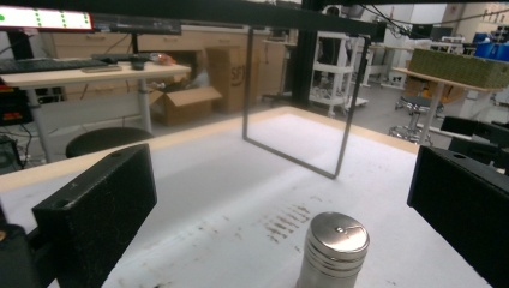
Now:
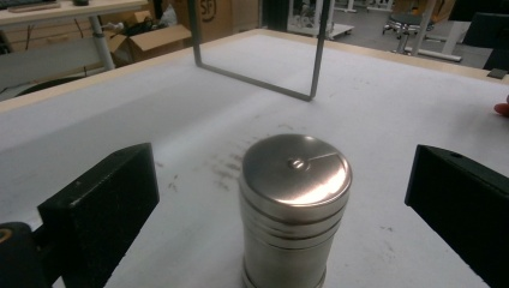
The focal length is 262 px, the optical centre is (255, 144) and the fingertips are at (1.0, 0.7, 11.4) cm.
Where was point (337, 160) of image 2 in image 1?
[361, 230]
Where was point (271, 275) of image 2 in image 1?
out of view
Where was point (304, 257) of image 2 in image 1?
[340, 283]
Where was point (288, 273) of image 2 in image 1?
out of view
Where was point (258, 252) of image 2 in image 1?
[313, 278]
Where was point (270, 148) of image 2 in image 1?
[325, 220]
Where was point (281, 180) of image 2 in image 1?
[331, 236]
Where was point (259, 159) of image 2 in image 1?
[319, 224]
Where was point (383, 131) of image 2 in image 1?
[391, 209]
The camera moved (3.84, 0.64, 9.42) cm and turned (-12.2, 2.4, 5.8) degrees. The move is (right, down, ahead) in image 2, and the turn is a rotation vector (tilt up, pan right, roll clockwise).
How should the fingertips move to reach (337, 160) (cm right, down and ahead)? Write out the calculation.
Same point in image 1: (361, 230)
Lens distortion: small, but there's too little parallax to triangulate reliably
Estimated depth ≈ 9.6 cm
Right of the camera = (x - centre x) · depth / focal length = (337 - 255) · 9.6 / 262 = 3.0 cm
Down from the camera = (y - centre y) · depth / focal length = (160 - 144) · 9.6 / 262 = 0.6 cm
Offset = (right, down, depth) - fingertips = (3.0, 0.6, 9.6) - (1.0, 0.7, 11.4) = (2.0, -0.1, -1.8) cm
Is that point where the fingertips would close? maybe
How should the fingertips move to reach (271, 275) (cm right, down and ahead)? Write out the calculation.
Same point in image 1: out of view, so can't triangulate
Estimated depth ≈ 10.7 cm
Right of the camera = (x - centre x) · depth / focal length = (271 - 255) · 10.7 / 262 = 0.7 cm
Down from the camera = (y - centre y) · depth / focal length = (275 - 144) · 10.7 / 262 = 5.3 cm
Offset = (right, down, depth) - fingertips = (0.7, 5.3, 10.7) - (1.0, 0.7, 11.4) = (-0.3, 4.6, -0.7) cm
Is that point where the fingertips would close? no
